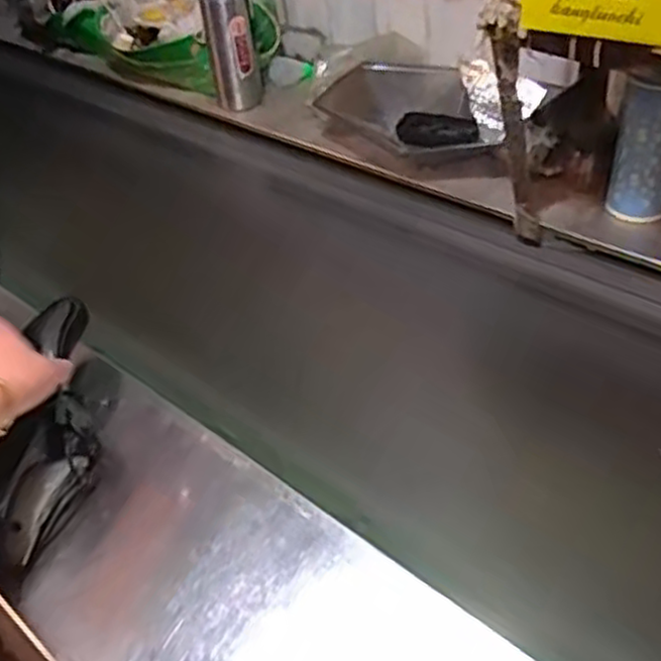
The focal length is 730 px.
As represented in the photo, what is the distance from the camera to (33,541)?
609mm

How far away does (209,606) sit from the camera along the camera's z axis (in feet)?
1.888

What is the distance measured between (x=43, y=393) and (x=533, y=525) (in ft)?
1.838

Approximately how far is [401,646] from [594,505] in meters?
0.373

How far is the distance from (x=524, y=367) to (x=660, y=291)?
0.576 feet

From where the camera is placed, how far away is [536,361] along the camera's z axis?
0.886 metres

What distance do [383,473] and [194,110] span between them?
2.634 feet

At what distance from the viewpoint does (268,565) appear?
58.8 cm

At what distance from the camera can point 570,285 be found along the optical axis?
0.882 m

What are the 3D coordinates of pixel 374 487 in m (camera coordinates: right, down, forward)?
(0.053, 0.189, 0.888)

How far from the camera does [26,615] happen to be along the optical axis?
1.943ft

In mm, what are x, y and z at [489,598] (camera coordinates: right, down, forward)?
(179, 303, 842)

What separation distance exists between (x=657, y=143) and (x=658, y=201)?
80 mm

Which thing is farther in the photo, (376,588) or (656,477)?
(656,477)

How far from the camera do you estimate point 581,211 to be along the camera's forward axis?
925mm

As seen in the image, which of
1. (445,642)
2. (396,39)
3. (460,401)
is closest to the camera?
(445,642)

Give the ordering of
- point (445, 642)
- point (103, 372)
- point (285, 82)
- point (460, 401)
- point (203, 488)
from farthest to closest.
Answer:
point (285, 82) → point (460, 401) → point (103, 372) → point (203, 488) → point (445, 642)

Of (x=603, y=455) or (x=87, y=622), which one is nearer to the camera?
(x=87, y=622)

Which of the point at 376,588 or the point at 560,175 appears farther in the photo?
the point at 560,175

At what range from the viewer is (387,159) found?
42.52 inches

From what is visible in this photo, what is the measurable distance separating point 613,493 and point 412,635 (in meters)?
0.373

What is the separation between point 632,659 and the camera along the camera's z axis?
77.4 cm

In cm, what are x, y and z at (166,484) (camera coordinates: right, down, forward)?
(-15.1, 14.2, 67.1)
